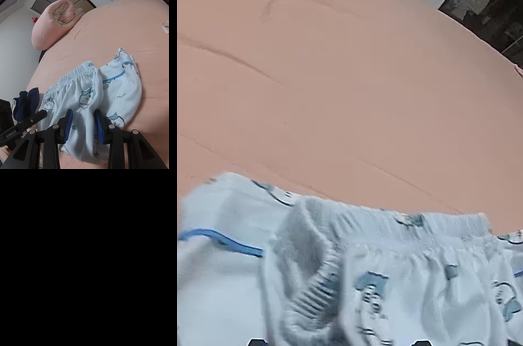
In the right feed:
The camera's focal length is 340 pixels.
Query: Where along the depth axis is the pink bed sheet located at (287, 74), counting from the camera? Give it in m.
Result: 0.291 m.
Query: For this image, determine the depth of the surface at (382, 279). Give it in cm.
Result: It's about 13.9 cm away.
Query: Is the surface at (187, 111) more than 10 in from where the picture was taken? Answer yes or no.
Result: No
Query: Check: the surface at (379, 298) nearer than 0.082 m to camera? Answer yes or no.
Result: No
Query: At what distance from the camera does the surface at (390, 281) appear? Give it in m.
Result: 0.141 m or so.
